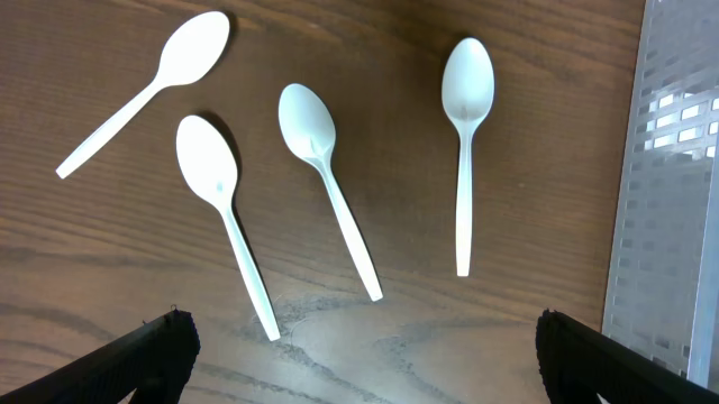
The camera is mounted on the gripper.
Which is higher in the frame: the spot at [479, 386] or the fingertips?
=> the fingertips
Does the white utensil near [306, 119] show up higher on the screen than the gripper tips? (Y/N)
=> Y
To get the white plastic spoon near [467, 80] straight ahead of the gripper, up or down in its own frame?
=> up
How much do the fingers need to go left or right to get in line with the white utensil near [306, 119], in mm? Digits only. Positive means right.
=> -40
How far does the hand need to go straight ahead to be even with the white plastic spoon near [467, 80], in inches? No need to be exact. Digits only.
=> 8
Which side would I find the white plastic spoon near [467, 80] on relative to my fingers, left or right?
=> right
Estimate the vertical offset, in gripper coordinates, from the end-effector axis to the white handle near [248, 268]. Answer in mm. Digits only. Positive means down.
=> 86
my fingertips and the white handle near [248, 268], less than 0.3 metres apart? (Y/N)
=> Y
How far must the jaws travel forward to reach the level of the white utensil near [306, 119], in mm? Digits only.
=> 191
